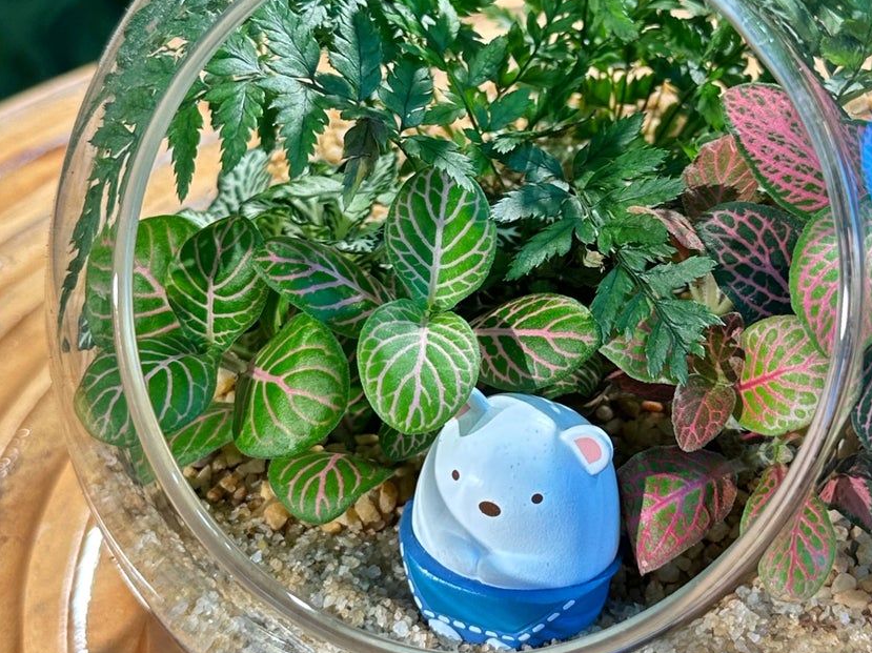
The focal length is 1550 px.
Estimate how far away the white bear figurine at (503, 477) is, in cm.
19.4
